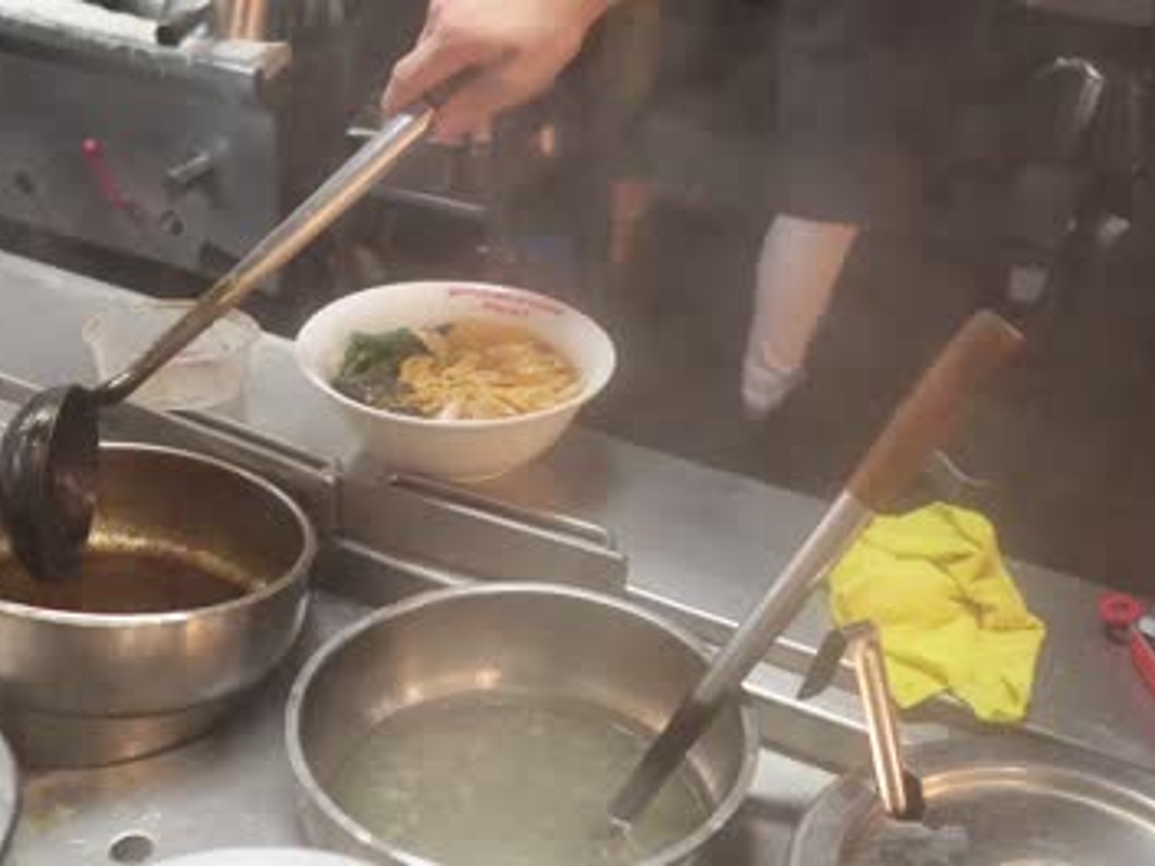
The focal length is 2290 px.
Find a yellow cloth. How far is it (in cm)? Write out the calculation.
Location: (943, 611)
Edge pixels: (871, 526), (1025, 716)
Size in the image = √((1025 - 871)² + (716 - 526)²) = 245 px
Actual size ≈ 15.1 cm
Distance from the camera = focal length × actual size / size in the image = 2290 × 15.1 / 245 = 141.1 cm
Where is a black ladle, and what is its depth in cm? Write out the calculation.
Location: (73, 411)
Edge pixels: (8, 529), (418, 106)
Size in the image = √((418 - 8)² + (529 - 106)²) = 589 px
Actual size ≈ 35.8 cm
Distance from the camera = focal length × actual size / size in the image = 2290 × 35.8 / 589 = 139.2 cm
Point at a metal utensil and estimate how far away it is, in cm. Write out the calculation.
Location: (835, 536)
Edge pixels: (611, 818), (999, 319)
Size in the image = √((999 - 611)² + (818 - 319)²) = 632 px
Actual size ≈ 33.4 cm
Distance from the camera = focal length × actual size / size in the image = 2290 × 33.4 / 632 = 121.0 cm
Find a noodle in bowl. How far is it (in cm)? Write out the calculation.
Location: (454, 434)
Edge pixels: (296, 359), (605, 382)
Size in the image = √((605 - 296)² + (382 - 359)²) = 310 px
Actual size ≈ 21.7 cm
Distance from the camera = focal length × actual size / size in the image = 2290 × 21.7 / 310 = 160.3 cm
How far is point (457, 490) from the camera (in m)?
1.505
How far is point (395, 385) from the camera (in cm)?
156.8
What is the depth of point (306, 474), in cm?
151.0
